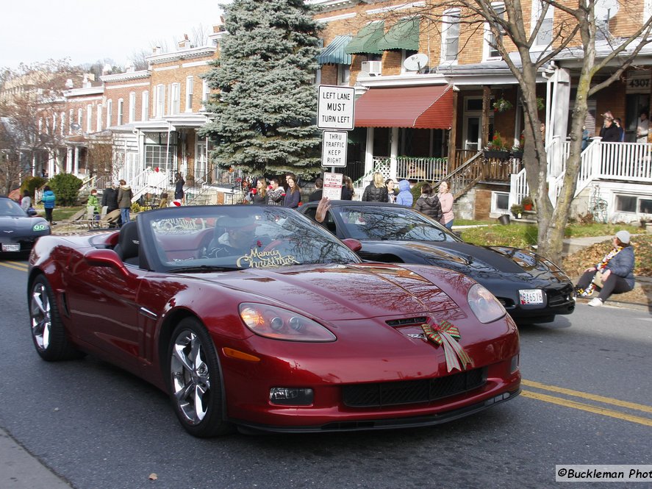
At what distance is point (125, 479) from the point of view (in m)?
4.05

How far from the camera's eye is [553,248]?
45.1ft

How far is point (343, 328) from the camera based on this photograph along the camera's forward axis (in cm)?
426

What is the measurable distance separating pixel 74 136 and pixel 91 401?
48.0 meters

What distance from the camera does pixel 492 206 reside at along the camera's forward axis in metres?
24.1

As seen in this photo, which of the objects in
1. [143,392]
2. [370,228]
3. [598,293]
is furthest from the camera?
[598,293]

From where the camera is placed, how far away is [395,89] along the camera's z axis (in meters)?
28.8

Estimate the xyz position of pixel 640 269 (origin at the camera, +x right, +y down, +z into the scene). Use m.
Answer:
(5.80, 0.46, 14.00)

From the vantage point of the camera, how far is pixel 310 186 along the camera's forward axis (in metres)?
32.8

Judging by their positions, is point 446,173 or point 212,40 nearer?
point 446,173

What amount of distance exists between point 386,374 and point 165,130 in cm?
4241

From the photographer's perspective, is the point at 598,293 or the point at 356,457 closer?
the point at 356,457

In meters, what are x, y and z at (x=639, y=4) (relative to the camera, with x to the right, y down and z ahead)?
(8.81, -6.75, 21.32)

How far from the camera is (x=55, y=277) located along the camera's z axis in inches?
260

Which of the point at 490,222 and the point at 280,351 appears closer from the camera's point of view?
the point at 280,351

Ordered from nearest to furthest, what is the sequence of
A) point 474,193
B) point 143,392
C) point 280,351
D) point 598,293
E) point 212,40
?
point 280,351 → point 143,392 → point 598,293 → point 474,193 → point 212,40

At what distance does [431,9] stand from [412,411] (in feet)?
40.6

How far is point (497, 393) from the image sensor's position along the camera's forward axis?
456cm

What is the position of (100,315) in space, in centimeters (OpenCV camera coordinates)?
(-171, 53, 582)

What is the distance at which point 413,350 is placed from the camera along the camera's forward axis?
4.20 metres

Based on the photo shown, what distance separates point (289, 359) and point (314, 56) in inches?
1159

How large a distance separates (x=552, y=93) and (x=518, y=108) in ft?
7.81

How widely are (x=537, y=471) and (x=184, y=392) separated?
2.12 m
